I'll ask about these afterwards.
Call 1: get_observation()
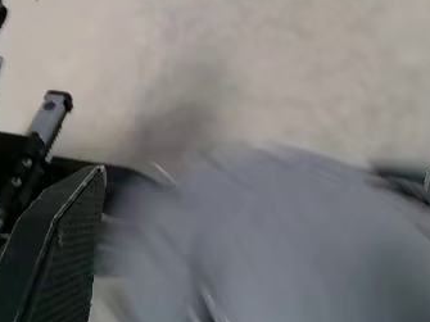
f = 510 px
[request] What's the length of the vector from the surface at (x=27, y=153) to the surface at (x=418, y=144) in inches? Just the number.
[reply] 6.0
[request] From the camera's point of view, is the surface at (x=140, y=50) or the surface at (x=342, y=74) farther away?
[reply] surface at (x=140, y=50)
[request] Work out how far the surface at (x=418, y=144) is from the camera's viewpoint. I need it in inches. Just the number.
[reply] 7.5
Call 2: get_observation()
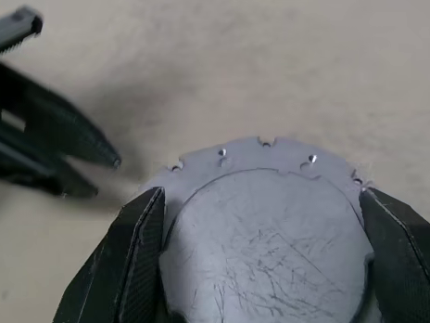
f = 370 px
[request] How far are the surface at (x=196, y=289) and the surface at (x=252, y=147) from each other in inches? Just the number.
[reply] 2.0
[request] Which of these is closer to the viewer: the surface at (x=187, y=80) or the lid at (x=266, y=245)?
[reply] lid at (x=266, y=245)
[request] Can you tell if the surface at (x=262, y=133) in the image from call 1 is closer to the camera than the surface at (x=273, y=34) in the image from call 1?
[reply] yep
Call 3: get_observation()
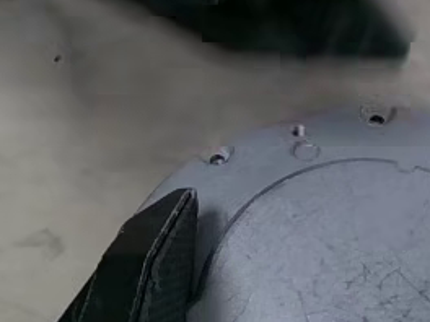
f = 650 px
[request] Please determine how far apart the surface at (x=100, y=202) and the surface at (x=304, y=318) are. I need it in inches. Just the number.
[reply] 2.5
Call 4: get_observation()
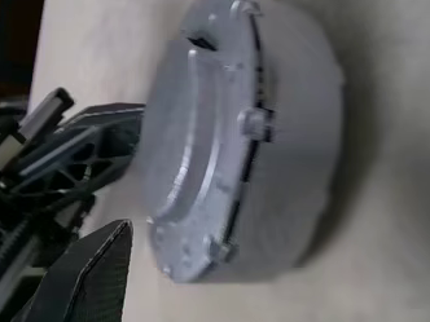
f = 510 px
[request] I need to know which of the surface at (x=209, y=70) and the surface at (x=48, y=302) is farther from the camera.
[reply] surface at (x=209, y=70)
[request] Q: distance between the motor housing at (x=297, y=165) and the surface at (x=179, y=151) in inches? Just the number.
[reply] 1.1
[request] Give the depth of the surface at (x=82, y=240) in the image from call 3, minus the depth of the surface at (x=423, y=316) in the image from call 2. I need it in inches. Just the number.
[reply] 2.9
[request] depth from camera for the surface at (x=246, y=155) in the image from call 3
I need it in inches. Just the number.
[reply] 4.6
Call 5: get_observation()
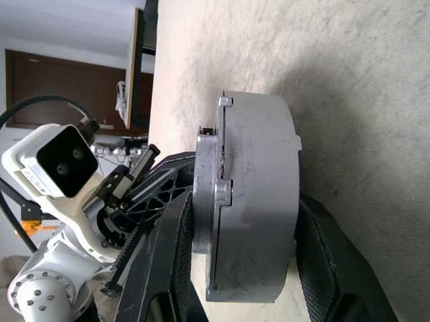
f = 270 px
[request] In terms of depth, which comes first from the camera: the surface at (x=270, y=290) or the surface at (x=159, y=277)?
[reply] surface at (x=159, y=277)
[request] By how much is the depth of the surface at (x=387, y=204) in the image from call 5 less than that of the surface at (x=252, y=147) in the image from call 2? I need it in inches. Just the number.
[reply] 1.5
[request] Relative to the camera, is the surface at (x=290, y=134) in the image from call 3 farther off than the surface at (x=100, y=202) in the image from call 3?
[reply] nope
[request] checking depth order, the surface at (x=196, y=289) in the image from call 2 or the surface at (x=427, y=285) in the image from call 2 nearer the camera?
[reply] surface at (x=427, y=285) in the image from call 2
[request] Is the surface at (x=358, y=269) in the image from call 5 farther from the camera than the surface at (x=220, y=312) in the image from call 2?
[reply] nope
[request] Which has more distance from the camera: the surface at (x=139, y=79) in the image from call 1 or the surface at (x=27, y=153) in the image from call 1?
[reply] surface at (x=139, y=79) in the image from call 1
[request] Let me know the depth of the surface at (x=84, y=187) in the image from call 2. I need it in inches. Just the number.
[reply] 5.8
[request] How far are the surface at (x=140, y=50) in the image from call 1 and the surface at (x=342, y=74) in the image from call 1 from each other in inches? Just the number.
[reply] 6.0
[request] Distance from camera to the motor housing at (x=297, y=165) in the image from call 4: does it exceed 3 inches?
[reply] yep
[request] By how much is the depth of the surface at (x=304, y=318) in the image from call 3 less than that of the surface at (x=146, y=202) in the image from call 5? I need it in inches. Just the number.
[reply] 2.2
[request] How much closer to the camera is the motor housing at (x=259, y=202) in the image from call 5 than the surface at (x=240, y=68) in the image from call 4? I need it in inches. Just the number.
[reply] 1.5
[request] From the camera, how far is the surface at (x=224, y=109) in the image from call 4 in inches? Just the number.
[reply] 4.7
